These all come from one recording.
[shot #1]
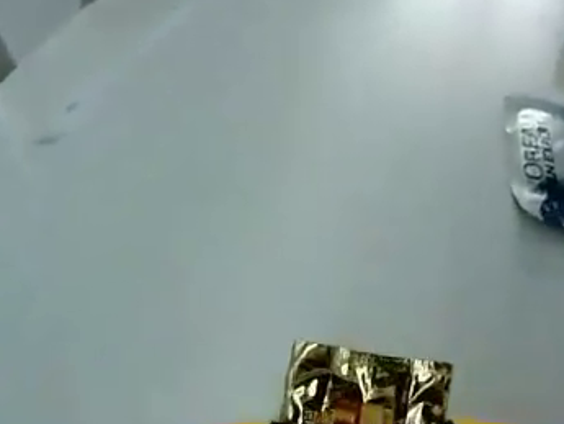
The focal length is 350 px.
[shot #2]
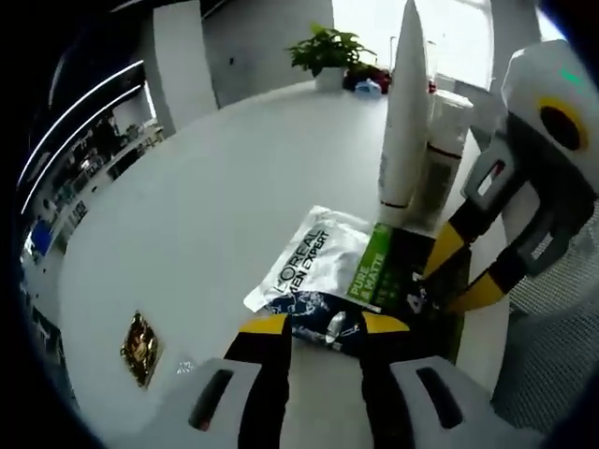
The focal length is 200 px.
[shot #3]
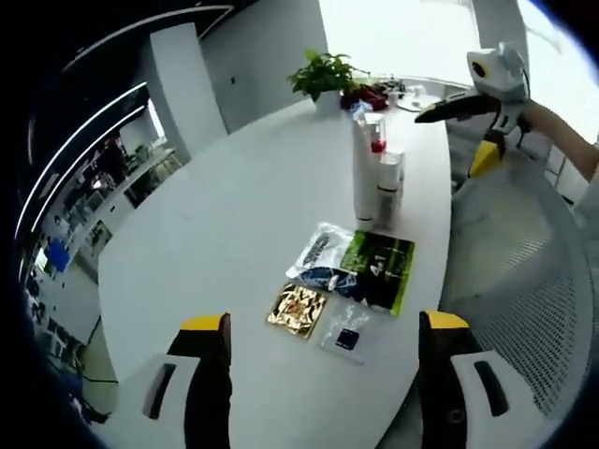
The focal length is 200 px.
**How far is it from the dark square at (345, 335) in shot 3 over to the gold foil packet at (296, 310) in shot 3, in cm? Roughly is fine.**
7

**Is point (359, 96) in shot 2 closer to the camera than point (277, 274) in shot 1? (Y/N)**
N.

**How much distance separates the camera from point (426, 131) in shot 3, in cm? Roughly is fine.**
59

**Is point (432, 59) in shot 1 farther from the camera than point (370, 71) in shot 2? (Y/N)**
N.

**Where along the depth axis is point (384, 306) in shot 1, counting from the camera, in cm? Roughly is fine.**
13

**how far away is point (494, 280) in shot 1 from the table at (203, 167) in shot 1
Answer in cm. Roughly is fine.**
17

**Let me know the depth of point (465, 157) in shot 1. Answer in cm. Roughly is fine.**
17

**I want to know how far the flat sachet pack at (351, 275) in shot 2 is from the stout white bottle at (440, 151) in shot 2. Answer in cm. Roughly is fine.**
11

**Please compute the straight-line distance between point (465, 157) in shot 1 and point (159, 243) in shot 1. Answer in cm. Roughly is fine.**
17

